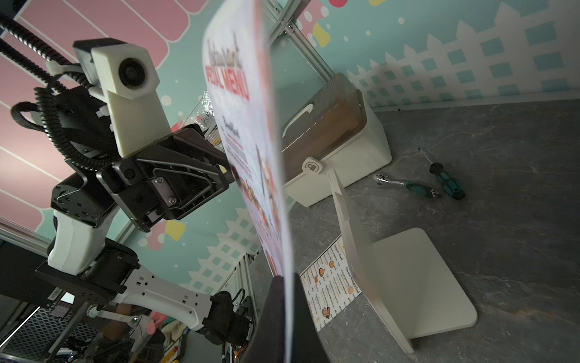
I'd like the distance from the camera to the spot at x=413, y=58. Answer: 50.4cm
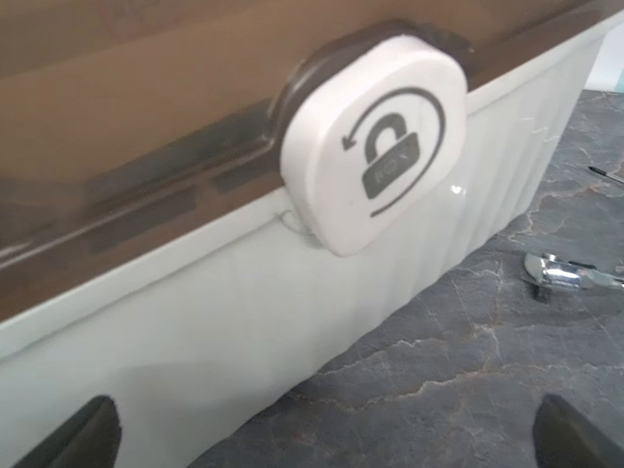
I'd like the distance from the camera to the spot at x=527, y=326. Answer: 22.3cm
